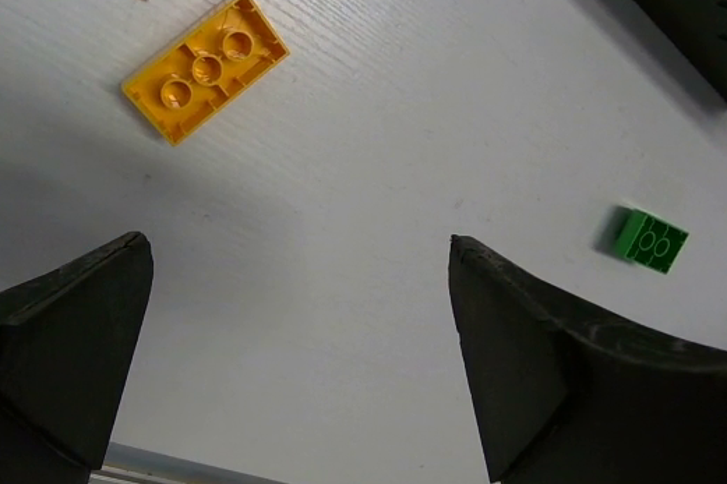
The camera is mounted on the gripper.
Moving the green lego seen at (x=649, y=242) only sideways to close the gap with the orange-yellow lego seen at (x=196, y=78), does it go right or left?
left
If the arm drove the camera straight at either of the orange-yellow lego seen at (x=196, y=78) or the green lego seen at (x=649, y=242) at the same speed, which would leave more time to stop before impact?
the green lego
If some code reports x(the orange-yellow lego seen at (x=196, y=78)) < x(the green lego seen at (x=649, y=242)) for this photo, which way across the image, left or right, does its x-axis run?
right
Reading the photo row by row from the top, which of the green lego seen at (x=649, y=242) or the orange-yellow lego seen at (x=196, y=78) would you reach first?
the orange-yellow lego
